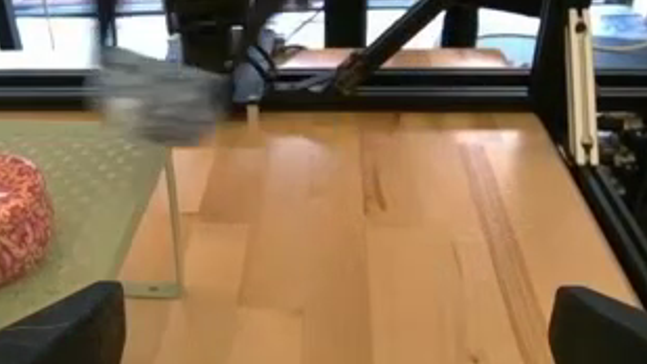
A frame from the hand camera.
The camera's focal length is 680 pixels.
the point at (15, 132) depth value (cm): 42
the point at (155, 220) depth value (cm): 57
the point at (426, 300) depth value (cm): 50
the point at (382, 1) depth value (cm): 112
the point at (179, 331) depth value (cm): 46
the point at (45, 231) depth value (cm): 30
